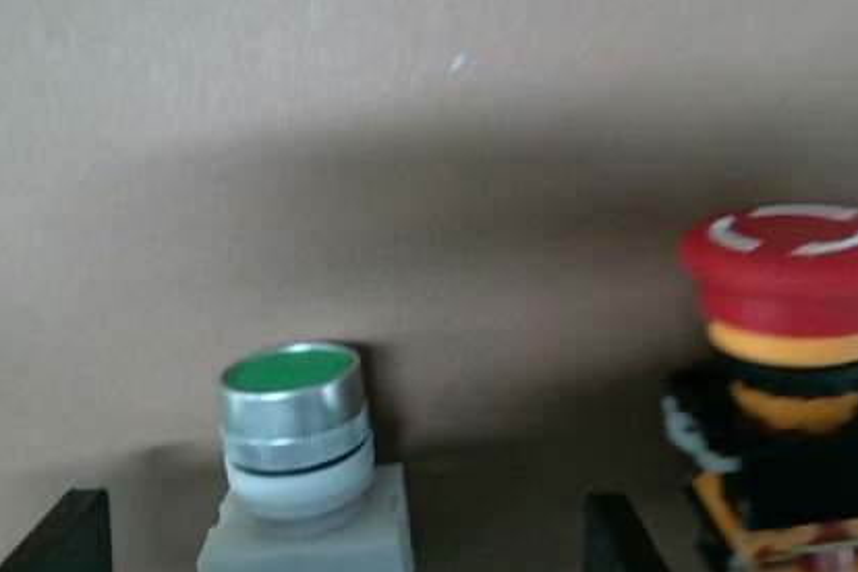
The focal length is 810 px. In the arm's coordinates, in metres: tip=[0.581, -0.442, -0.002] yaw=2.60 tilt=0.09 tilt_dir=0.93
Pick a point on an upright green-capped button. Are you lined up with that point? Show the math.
Upright green-capped button: at (291, 498)
Spot straight below the gripper: (349, 509)
Offset right in the image ≈ -0.010 m
Offset up in the image ≈ 0.013 m
Image right, in the arm's axes = (cos(yaw), sin(yaw)) = (cos(2.60), sin(2.60)) = (-0.857, 0.516)
Image up, in the arm's axes = (-sin(yaw), cos(yaw)) = (-0.516, -0.857)
Move = offset right · image right + offset up · image up = -0.010 · (-0.857, 0.516) + 0.013 · (-0.516, -0.857) = (0.002, -0.016) m
Target = tip + move = (0.581, -0.442) + (0.002, -0.016) = (0.583, -0.458) m
Distance to move = √(0.002² + (-0.016)²) = 0.016 m
Lined up (within 0.02 m)? 0.016 < 0.02, so yes
